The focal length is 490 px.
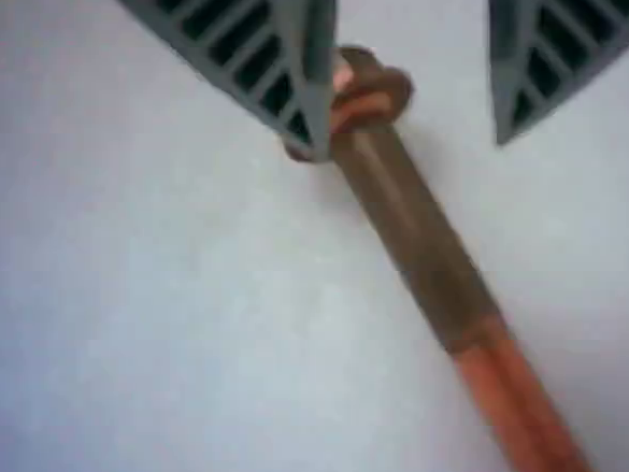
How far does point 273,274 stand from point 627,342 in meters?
0.135

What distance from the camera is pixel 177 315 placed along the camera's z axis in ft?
0.592

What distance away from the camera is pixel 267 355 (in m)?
0.188

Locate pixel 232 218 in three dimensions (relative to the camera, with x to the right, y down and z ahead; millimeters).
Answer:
(-27, -6, 163)

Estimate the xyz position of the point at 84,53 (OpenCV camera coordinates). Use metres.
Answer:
(-0.066, -0.053, 0.141)

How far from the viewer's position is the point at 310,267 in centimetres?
17.1

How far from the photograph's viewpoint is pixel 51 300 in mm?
178

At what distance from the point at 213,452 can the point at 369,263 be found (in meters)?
0.109

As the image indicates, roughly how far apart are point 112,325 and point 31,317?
0.097ft

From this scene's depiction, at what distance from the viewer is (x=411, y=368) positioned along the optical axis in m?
0.190

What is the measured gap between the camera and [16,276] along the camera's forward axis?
0.571ft

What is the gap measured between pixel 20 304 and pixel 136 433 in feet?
0.231

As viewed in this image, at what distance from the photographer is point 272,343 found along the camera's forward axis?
0.186 metres

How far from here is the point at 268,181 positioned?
6.20 inches
